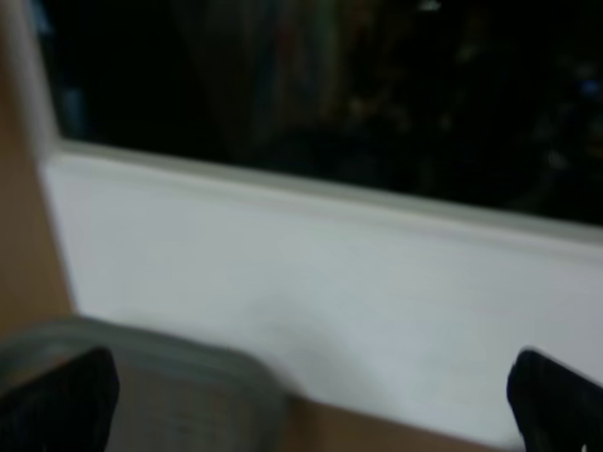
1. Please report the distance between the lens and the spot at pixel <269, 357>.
27.0 inches
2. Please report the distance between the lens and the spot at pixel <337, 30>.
18.9 inches
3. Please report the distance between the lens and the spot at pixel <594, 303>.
19.3 inches
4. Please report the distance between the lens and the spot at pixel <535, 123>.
18.3 inches
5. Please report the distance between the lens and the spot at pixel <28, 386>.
2.9 inches
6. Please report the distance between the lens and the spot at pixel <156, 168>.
23.6 inches
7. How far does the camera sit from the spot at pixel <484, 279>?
20.4 inches
